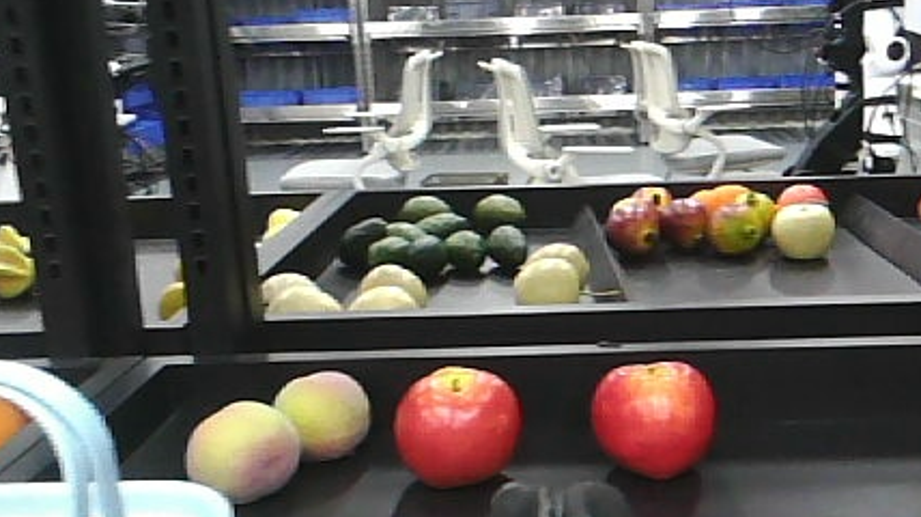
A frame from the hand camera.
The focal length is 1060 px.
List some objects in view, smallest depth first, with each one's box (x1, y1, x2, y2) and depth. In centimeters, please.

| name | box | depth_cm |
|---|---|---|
| red apple | [394, 366, 523, 489] | 79.6 |
| red apple | [592, 360, 717, 480] | 80.4 |
| dark red apple | [605, 198, 661, 258] | 148.3 |
| dark red apple | [658, 196, 708, 250] | 152.2 |
| red apple | [777, 183, 831, 209] | 161.0 |

